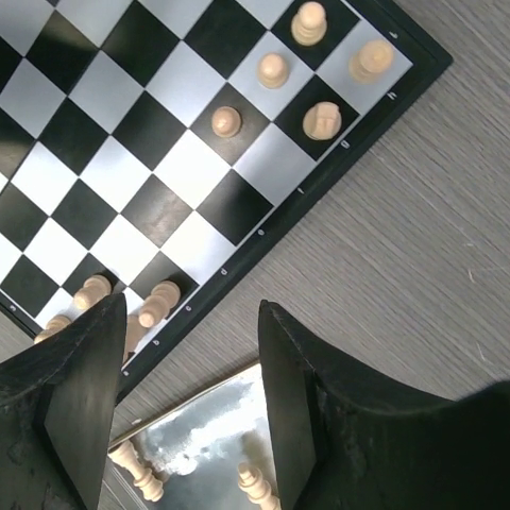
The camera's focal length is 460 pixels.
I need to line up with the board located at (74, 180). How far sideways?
7.0 centimetres left

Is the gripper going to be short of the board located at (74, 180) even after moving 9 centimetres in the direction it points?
Yep

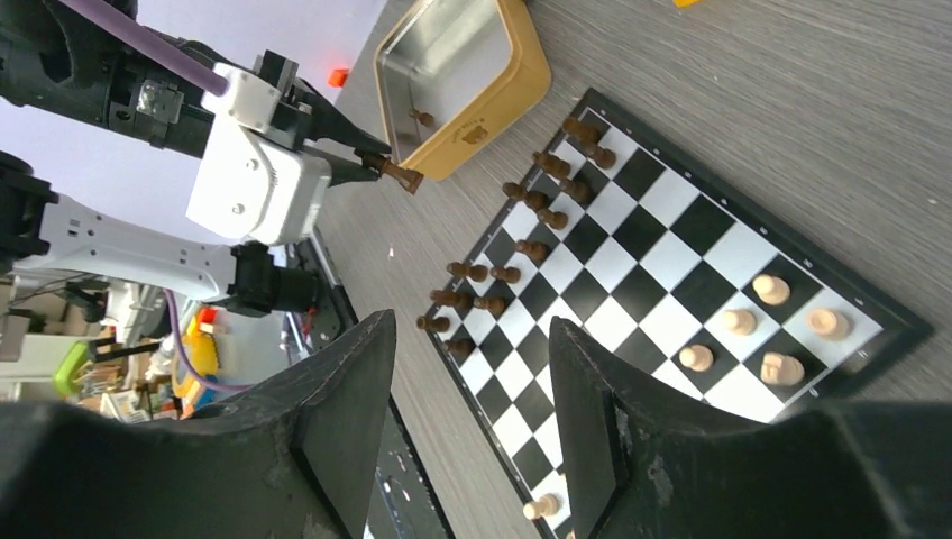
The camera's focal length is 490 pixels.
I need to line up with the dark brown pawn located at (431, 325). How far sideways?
4.3 centimetres left

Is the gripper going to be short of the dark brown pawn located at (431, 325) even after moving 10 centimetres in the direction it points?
Yep

